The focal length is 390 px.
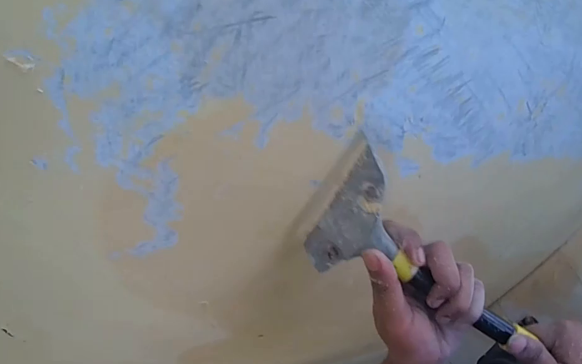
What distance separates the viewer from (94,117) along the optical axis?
16.7 centimetres

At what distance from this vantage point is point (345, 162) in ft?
0.840

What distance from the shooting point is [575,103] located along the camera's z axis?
0.346 meters

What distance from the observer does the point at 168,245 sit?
260mm

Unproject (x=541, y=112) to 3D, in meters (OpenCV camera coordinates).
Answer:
(0.252, -0.066, 0.323)

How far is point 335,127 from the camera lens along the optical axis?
233 mm

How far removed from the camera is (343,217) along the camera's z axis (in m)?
0.267

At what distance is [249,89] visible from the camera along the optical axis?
0.189m

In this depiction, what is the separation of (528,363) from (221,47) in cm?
31.4

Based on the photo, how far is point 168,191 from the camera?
8.73 inches

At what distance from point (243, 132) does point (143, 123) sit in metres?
0.056

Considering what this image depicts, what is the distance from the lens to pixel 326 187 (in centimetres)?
26.8

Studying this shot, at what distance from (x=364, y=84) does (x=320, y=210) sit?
101 mm

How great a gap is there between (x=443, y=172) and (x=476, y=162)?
1.67 inches

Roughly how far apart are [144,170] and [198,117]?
0.149 ft

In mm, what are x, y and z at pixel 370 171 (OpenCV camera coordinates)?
(52, -7, 249)

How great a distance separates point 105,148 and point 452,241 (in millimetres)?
436

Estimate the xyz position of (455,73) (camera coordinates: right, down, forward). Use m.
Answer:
(0.111, -0.072, 0.235)
